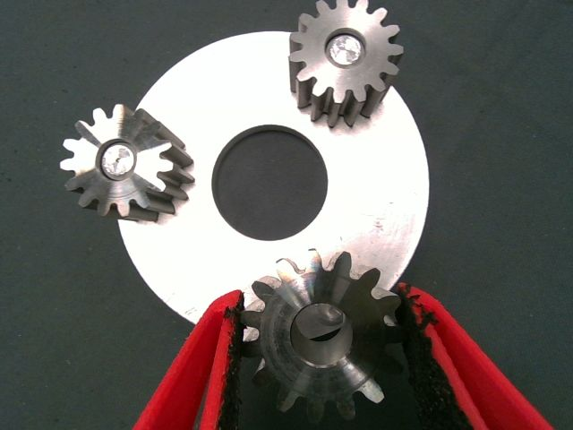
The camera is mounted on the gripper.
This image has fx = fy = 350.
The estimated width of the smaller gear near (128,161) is 4 centimeters.
